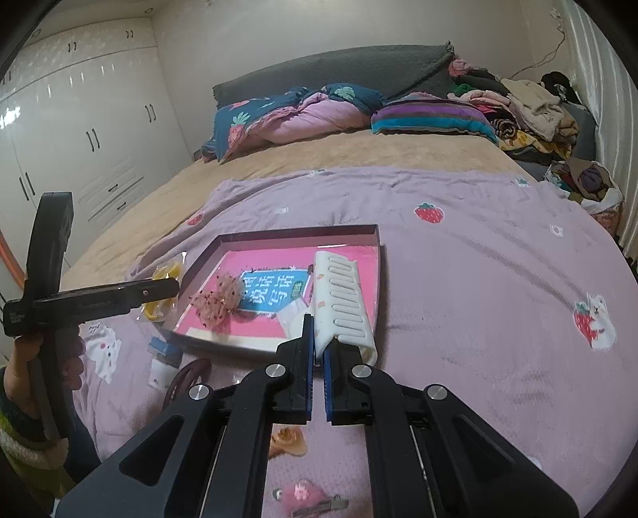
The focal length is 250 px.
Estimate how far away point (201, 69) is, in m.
1.798
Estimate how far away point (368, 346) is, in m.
0.106
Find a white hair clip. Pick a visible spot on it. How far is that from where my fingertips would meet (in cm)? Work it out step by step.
Where the fingertips would meet: pixel (318, 329), depth ≈ 12.9 cm
White hair clip: pixel (343, 299), depth ≈ 12.6 cm
Forward = object depth − fingertip depth = 12.6 − 12.9 = -0.3 cm
Right of the fingertips ≈ 1.3 cm
Down from the fingertips ≈ -1.7 cm
Straight-line distance = √(forward² + right² + down²) = √((-0.3)² + 1.3² + (-1.7)²) = 2.2 cm
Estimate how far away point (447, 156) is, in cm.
68.0
